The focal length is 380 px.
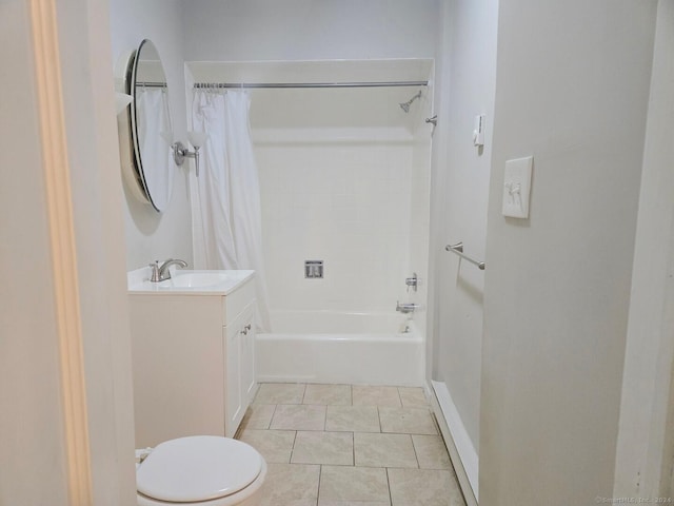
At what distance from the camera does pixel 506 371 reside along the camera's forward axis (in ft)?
2.88

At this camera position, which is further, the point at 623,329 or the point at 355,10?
the point at 355,10

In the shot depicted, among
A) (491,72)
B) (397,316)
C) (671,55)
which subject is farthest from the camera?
(397,316)

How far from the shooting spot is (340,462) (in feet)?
5.77

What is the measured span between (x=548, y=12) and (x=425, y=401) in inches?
83.1

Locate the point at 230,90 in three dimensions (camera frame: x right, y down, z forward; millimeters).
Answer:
(-715, -1088, 2535)

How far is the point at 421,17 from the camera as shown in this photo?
2.29 m

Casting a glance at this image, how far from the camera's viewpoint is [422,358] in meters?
2.47

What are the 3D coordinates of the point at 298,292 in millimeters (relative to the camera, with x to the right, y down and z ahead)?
(-337, 346, 3322)

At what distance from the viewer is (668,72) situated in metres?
0.42

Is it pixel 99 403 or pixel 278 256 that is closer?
pixel 99 403

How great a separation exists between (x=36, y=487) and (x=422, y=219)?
8.09 ft

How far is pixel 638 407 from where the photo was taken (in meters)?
0.46

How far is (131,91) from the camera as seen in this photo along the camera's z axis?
1768 mm

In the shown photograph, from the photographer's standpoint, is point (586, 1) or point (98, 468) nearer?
point (98, 468)

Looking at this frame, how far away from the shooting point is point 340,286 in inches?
130

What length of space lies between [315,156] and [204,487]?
2617 millimetres

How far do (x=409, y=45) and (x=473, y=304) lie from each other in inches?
64.5

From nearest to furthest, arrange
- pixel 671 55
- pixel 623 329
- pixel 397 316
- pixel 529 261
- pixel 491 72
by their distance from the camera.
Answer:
pixel 671 55
pixel 623 329
pixel 529 261
pixel 491 72
pixel 397 316

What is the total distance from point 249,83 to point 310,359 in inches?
74.5

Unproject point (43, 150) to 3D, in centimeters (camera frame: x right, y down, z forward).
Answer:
(-32, -11, 42)

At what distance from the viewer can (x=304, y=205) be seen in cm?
324

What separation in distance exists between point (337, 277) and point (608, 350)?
278 cm
